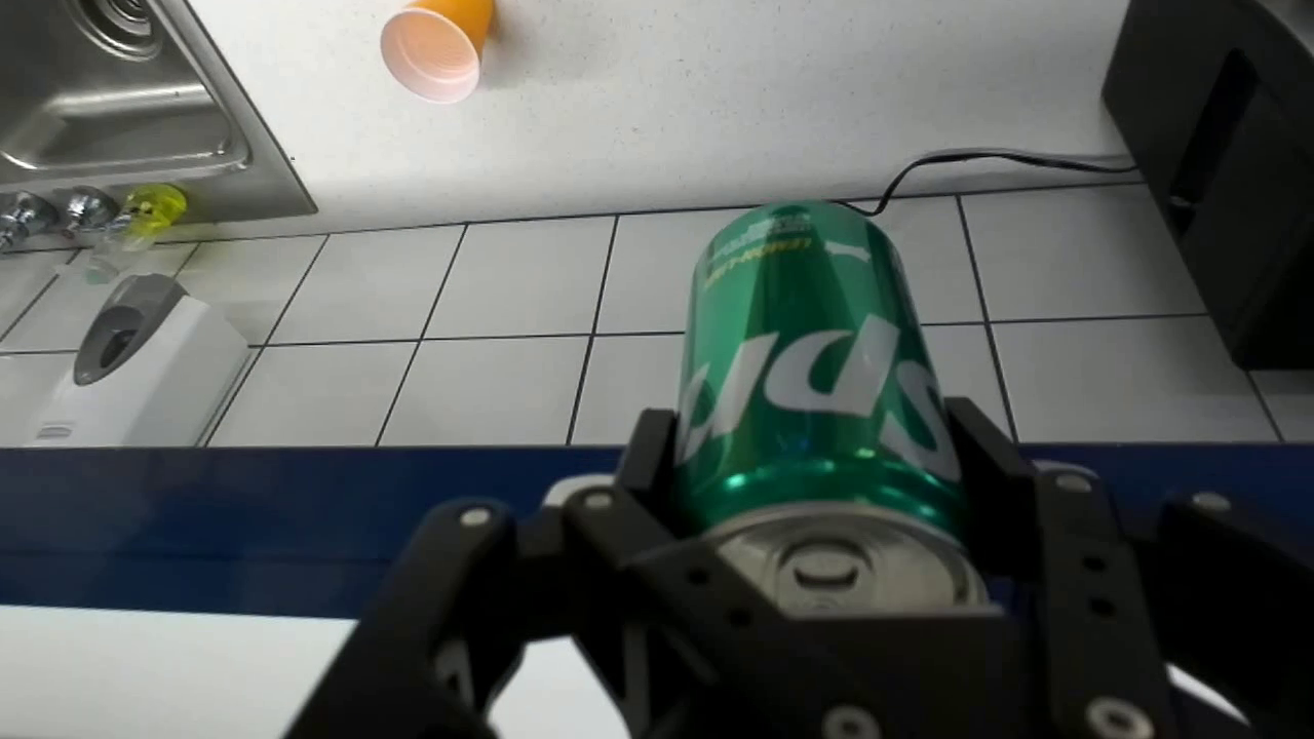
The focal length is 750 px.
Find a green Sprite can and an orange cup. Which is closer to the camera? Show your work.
Green Sprite can: pixel (818, 489), depth ≈ 12.2 cm
Orange cup: pixel (435, 32), depth ≈ 69.8 cm
Comparison: 12.2 < 69.8
Closer to the camera: green Sprite can
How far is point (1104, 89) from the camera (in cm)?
75.5
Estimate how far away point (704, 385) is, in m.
0.15
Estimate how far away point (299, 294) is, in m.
0.95
